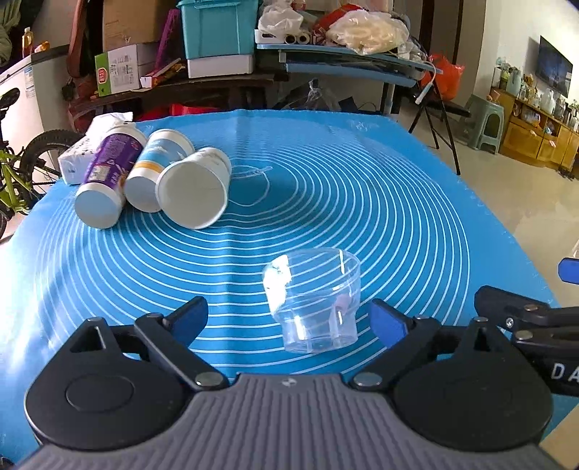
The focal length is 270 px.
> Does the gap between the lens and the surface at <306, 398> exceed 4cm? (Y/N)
Y
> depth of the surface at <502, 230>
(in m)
0.273m
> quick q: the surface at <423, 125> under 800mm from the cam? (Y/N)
N
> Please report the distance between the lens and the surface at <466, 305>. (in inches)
7.5in
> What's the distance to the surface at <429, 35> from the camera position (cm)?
242.7cm
